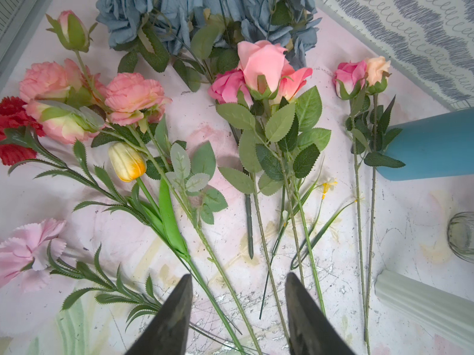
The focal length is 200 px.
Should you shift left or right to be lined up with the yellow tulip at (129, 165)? Left.
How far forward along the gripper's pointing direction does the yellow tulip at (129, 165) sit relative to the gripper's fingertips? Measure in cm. That'd be 14.1 cm.
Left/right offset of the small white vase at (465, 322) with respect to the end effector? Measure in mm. 290 mm right.
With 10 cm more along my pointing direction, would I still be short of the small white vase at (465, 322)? No.
